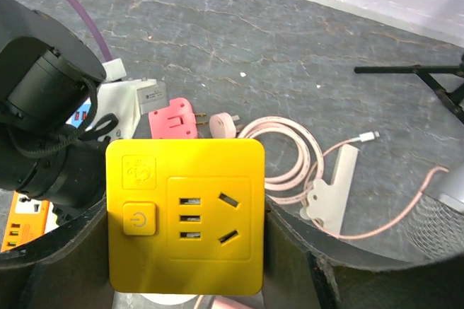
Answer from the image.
Q: Is it true that the yellow plug is closer to the camera than the pink adapter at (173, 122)?
A: Yes.
Q: Under the rule 'ignore the yellow plug unless it is the farther of it and the pink adapter from the lens', is the yellow plug ignored?
A: Yes.
